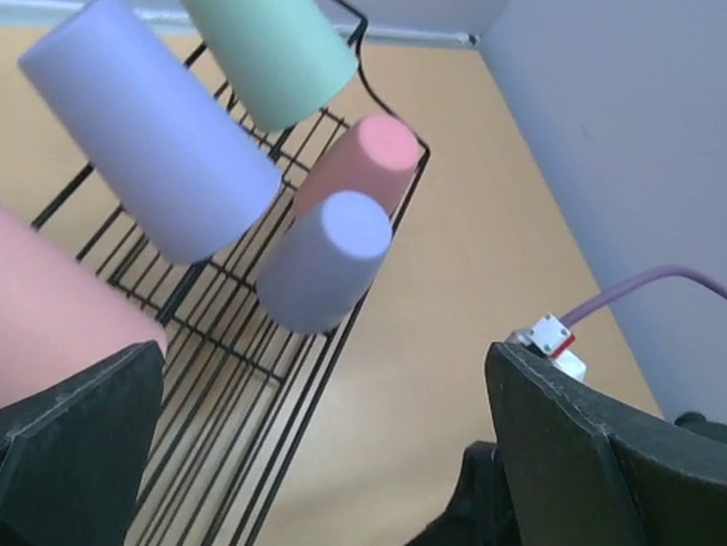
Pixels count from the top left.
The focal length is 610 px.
From the camera, how far is the spot at pixel (317, 418)?
1: 209 centimeters
2: 111 centimeters
3: 391 centimeters
4: 59 centimeters
Answer: 4
How far is the spot at pixel (599, 452) from where the picture was taken?
1: 15 centimeters
2: 9 centimeters
3: 3 centimeters
4: 5 centimeters
Answer: 2
What's the z-distance of the spot at pixel (535, 232) from the camera?
1: 86 centimeters
2: 53 centimeters
Answer: 1
Tell me the distance from the viewpoint to the spot at pixel (569, 109).
1: 417 centimeters
2: 250 centimeters
3: 150 centimeters
4: 90 centimeters
Answer: 4
